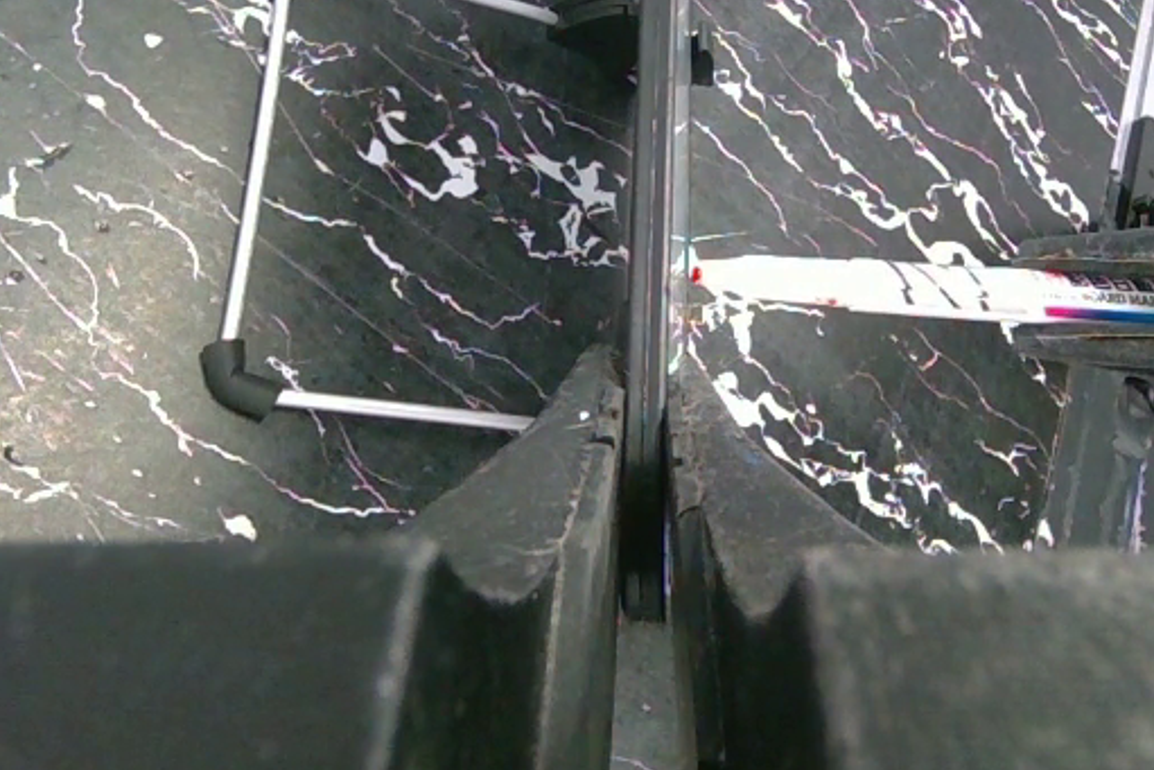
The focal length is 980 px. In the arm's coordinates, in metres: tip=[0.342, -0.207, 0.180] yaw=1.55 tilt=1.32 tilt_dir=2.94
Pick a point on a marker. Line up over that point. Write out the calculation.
Marker: at (904, 290)
Spot straight below the gripper: (303, 499)
Gap right in the image ≈ 0.054 m
Gap up in the image ≈ 0.022 m
Image right, in the arm's axes = (cos(yaw), sin(yaw)) = (cos(1.55), sin(1.55)) = (0.021, 1.000)
Image up, in the arm's axes = (-sin(yaw), cos(yaw)) = (-1.000, 0.021)
Move = gap right × image right + gap up × image up = 0.054 × (0.021, 1.000) + 0.022 × (-1.000, 0.021) = (-0.021, 0.054) m
Goal = tip + move = (0.342, -0.207) + (-0.021, 0.054) = (0.321, -0.153) m
Distance to move = √((-0.021)² + 0.054²) = 0.058 m
Lined up before the move (within 0.02 m)? 0.058 ≥ 0.02, so no
